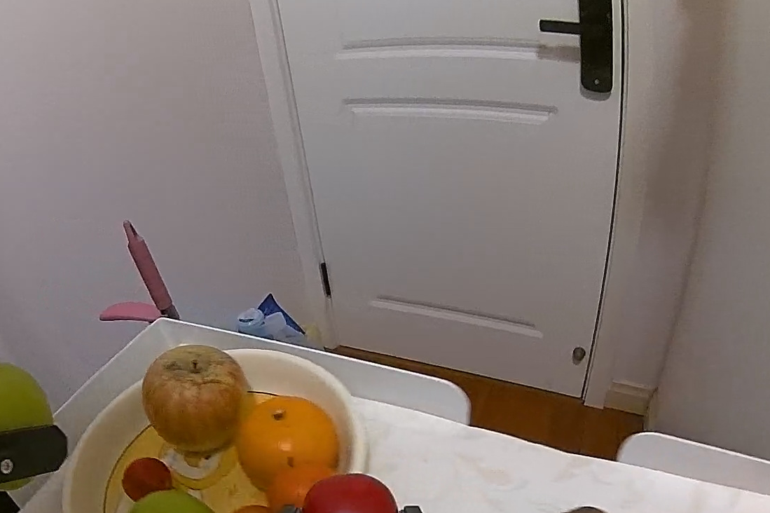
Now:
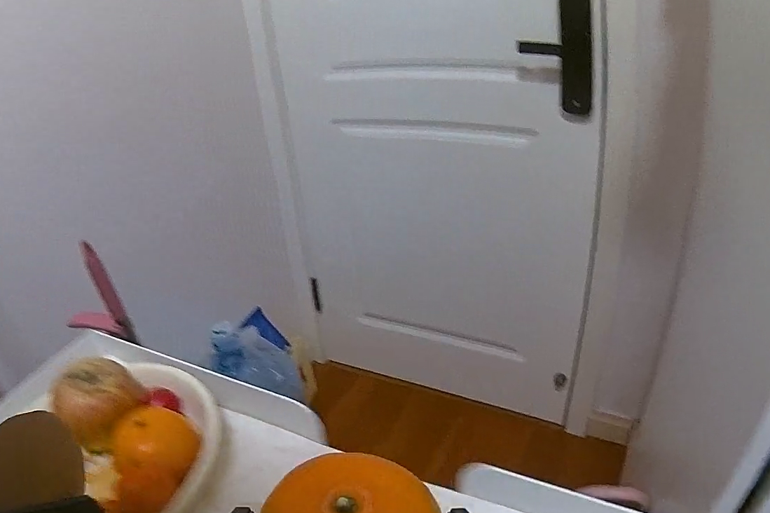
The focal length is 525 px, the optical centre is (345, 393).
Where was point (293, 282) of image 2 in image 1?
[302, 268]
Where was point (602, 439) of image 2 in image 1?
[620, 409]
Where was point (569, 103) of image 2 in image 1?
[590, 81]
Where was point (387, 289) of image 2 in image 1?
[401, 271]
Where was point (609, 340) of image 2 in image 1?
[628, 312]
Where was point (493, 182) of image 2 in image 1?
[512, 160]
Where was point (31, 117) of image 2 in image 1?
[40, 99]
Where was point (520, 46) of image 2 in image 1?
[542, 24]
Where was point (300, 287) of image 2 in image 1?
[309, 272]
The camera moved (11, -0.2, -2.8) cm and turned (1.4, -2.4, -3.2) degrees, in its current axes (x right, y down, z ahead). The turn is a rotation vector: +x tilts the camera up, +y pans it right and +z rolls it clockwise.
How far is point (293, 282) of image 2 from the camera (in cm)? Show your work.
Match in image 1: (302, 268)
Lens distortion: small
With the camera's turn undone = (302, 268) rotated by (-1.4, 2.4, 3.2) degrees = (331, 280)
Parallax in x = 331 - 293 = 38 px
Pixels from centre = 331 - 345 = -14 px
Depth = (focal length * move right - pixels from centre * move ahead) / parallax = (525 * 11 - (-14) * (-2.8)) / 38 = (5775 - 39.2) / 38 = 5735.8 / 38 = 150.9 cm
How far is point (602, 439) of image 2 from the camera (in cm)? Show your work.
Match in image 1: (620, 409)
Lens distortion: too large to triangulate
Depth by eye ~ 130.0 cm
